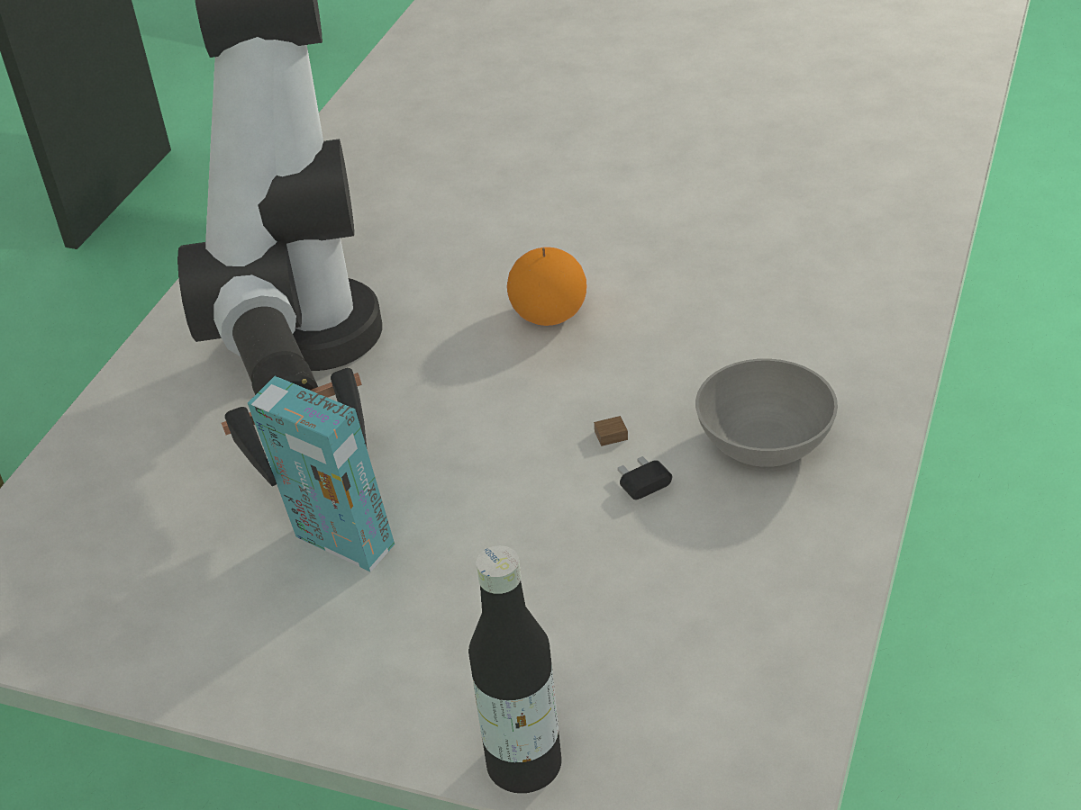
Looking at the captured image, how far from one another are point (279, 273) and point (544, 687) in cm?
56.8

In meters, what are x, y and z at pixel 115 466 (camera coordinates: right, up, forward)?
(-0.419, -0.061, 1.532)

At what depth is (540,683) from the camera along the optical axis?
1134 millimetres

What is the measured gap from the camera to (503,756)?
118.0 centimetres

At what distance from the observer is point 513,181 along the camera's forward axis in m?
1.871

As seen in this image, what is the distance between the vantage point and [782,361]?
59.09 inches

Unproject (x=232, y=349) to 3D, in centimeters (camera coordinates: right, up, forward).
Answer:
(-30.2, 5.4, 152.2)

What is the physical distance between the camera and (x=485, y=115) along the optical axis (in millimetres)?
1993

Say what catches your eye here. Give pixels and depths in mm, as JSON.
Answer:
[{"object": "block", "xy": [611, 430], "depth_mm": 1500}, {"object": "box", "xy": [322, 472], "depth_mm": 1318}]

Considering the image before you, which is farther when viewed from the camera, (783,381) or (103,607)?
(783,381)

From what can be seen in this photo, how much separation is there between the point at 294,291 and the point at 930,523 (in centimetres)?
136.4

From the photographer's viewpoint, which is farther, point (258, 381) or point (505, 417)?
point (505, 417)

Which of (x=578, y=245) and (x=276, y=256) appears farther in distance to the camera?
(x=578, y=245)

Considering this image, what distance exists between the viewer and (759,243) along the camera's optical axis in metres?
1.737

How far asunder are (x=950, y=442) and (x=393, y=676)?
5.322 ft

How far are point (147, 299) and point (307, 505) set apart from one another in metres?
1.924

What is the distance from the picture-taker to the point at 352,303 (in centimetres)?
164.8

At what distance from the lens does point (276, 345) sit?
57.28 inches
